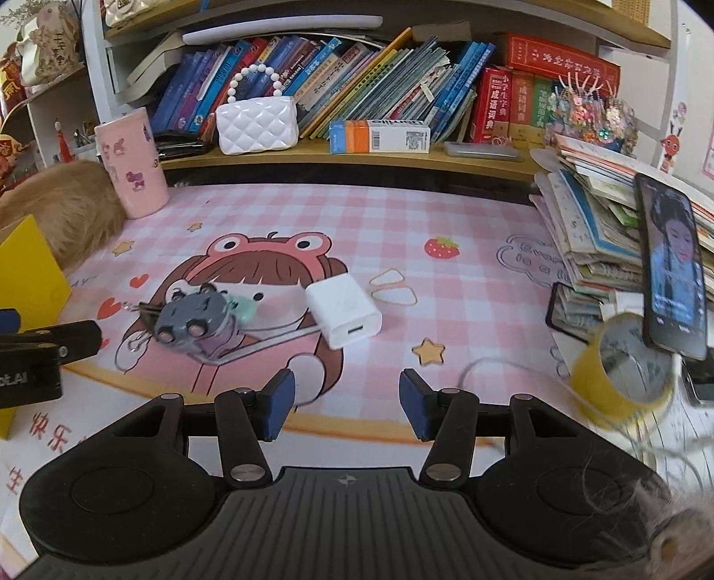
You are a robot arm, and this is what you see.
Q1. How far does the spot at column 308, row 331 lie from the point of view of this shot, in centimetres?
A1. 26 cm.

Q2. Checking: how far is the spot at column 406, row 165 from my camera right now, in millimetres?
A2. 443 mm.

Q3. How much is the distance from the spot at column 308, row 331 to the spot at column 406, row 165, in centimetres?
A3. 30 cm.

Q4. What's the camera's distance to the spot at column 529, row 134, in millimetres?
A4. 471 mm.

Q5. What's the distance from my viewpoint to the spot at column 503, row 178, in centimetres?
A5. 44 cm.

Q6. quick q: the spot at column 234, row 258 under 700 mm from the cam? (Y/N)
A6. Y.

